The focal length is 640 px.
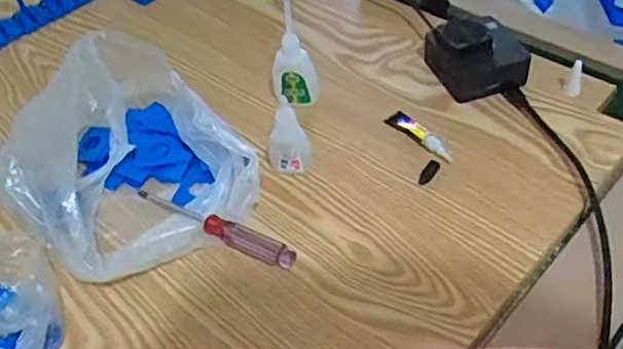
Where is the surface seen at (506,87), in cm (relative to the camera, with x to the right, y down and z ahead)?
(18.0, -8.0, 59.3)

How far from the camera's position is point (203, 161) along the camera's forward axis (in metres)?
0.547

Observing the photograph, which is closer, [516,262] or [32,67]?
[516,262]

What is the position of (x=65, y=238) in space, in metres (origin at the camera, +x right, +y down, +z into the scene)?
(-0.175, 0.046, 0.455)

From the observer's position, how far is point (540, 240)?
483 millimetres

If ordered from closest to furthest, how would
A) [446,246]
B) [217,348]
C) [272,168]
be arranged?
[217,348]
[446,246]
[272,168]

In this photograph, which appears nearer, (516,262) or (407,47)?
(516,262)

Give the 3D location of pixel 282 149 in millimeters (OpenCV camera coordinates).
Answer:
(-24, -21, 528)

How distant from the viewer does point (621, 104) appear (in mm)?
609

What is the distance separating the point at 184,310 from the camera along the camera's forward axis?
1.519 feet

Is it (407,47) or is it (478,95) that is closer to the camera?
(478,95)

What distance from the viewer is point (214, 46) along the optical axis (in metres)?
0.692

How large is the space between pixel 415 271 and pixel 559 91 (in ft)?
0.800

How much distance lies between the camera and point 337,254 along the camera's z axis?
0.488m

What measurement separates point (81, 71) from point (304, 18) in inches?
10.68

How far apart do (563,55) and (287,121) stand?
12.56 inches

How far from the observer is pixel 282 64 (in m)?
0.582

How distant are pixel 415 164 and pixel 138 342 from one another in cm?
26.1

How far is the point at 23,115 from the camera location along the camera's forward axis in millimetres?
488

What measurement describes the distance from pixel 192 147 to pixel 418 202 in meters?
0.195

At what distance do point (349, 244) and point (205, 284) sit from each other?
0.369ft

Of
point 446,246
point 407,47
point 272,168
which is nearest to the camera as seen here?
point 446,246

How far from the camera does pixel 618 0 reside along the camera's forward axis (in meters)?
0.868
